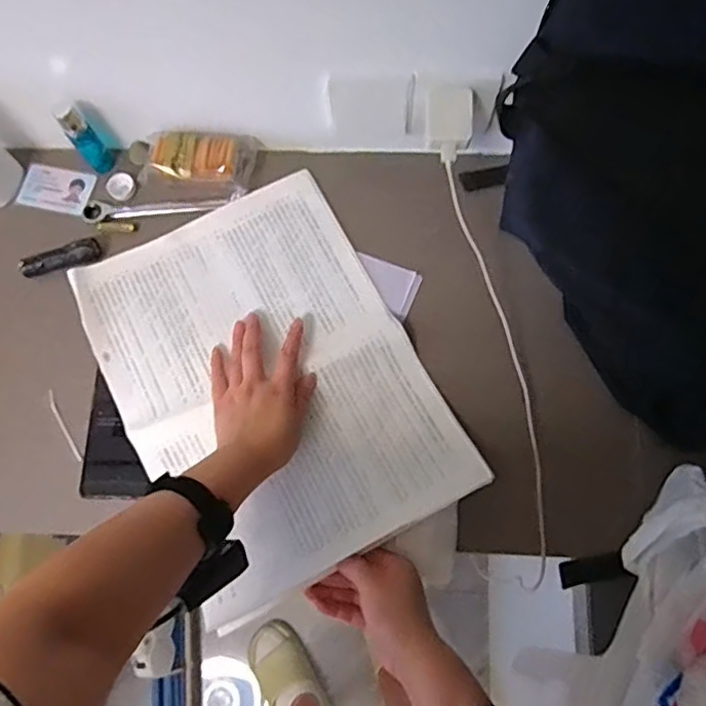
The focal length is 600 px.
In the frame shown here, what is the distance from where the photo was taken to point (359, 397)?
2.083 ft

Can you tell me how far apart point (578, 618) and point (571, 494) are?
25.8 cm

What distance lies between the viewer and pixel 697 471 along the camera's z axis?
563 millimetres

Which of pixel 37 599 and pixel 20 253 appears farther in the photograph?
pixel 20 253

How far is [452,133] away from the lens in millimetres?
602

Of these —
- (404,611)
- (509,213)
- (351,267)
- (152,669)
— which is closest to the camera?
(509,213)

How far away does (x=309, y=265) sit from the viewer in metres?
0.68

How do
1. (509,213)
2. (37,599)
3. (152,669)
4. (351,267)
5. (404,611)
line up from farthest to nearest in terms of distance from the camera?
(152,669), (351,267), (404,611), (509,213), (37,599)

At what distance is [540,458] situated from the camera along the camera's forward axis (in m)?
0.60

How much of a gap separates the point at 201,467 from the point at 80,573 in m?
0.15

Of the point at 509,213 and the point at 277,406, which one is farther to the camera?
the point at 277,406

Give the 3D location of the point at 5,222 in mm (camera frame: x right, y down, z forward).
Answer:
(-405, -152, 705)

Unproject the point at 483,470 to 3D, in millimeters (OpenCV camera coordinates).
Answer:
(124, 111, 572)

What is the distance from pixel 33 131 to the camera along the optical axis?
0.73 m

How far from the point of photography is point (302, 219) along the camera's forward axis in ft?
2.29

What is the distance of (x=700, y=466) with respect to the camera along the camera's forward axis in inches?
22.48

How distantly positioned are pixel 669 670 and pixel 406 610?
0.23 metres

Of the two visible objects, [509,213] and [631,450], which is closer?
[509,213]

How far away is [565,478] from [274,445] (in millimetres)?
287

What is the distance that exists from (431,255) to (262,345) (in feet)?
0.70

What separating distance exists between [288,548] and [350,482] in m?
0.09

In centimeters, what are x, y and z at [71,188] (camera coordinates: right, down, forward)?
(-33.6, -19.6, 72.1)

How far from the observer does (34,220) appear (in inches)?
27.87
